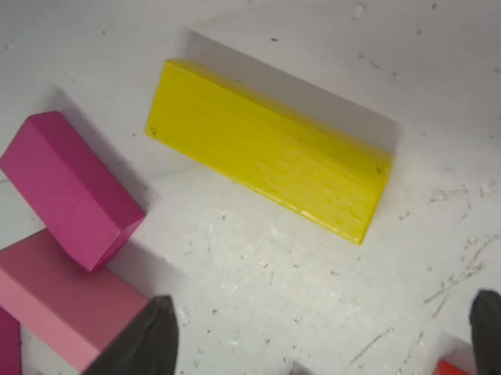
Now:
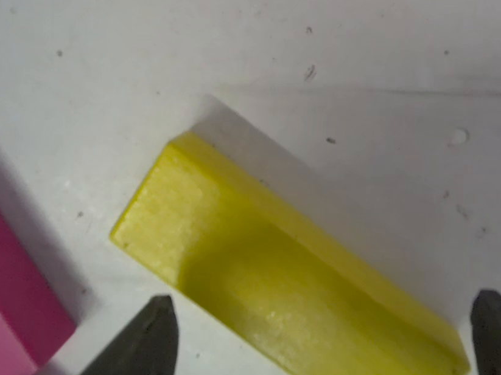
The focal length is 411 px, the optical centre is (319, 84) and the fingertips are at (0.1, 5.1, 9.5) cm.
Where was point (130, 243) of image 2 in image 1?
[158, 130]
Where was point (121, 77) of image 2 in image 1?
[139, 36]
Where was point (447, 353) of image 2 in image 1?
[372, 157]
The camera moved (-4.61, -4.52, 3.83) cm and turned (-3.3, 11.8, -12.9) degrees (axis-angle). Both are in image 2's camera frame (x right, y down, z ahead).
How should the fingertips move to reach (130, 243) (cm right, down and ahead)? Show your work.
Match in image 1: (158, 130)
Lens distortion: small
With the camera's turn undone = (158, 130) rotated by (3.3, -11.8, 12.9) degrees = (47, 59)
Shift in y = 59 - 243 = -184 px
Pixels from centre = 59 - 84 = -25 px
Depth = (focal length * move down - pixels from centre * move ahead) / shift = (411 * (-4.52) - (-25) * 3.83) / (-184) = (-1857.72 - (-95.75)) / (-184) = -1761.97 / (-184) = 9.6 cm
Right of the camera ~ -4.4 cm
Down from the camera ~ 3.5 cm
From the fingertips = (right, down, depth) - fingertips = (-4.4, 3.5, 9.6) - (0.1, 5.1, 9.5) = (-4.5, -1.6, 0.1) cm
Between the fingers? maybe
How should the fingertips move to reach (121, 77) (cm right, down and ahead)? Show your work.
Match in image 1: (139, 36)
Lens distortion: small
With the camera's turn undone = (139, 36) rotated by (3.3, -11.8, 12.9) degrees = (45, -50)
Shift in y = -50 - 77 = -127 px
Pixels from centre = -50 - 84 = -134 px
Depth = (focal length * move down - pixels from centre * move ahead) / shift = (411 * (-4.52) - (-134) * 3.83) / (-127) = (-1857.72 - (-513.22)) / (-127) = -1344.5 / (-127) = 10.6 cm
Right of the camera = (x - centre x) * depth / focal length = (121 - 319) * 10.6 / 411 = -5.1 cm
Down from the camera = (y - centre y) * depth / focal length = (77 - 84) * 10.6 / 411 = -0.2 cm
From the fingertips = (right, down, depth) - fingertips = (-5.1, -0.2, 10.6) - (0.1, 5.1, 9.5) = (-5.2, -5.3, 1.1) cm
Between the fingers? no
